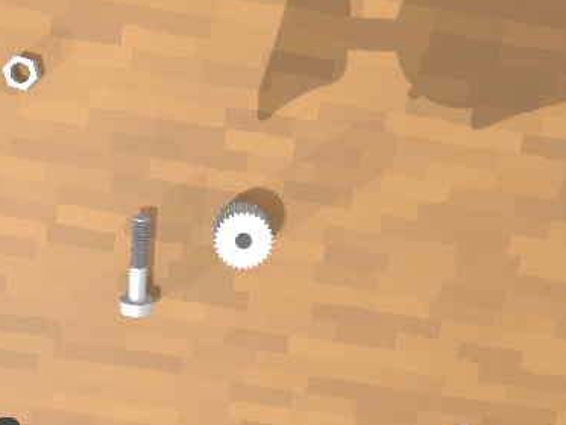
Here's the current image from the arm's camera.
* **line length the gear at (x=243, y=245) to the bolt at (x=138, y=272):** 0.048 metres.
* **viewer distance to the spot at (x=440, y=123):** 0.285 metres.
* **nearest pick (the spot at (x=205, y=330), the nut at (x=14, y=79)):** The nut at (x=14, y=79).
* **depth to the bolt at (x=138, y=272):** 0.273 metres.
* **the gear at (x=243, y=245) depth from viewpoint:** 0.271 metres.
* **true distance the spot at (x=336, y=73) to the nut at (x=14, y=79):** 0.139 metres.
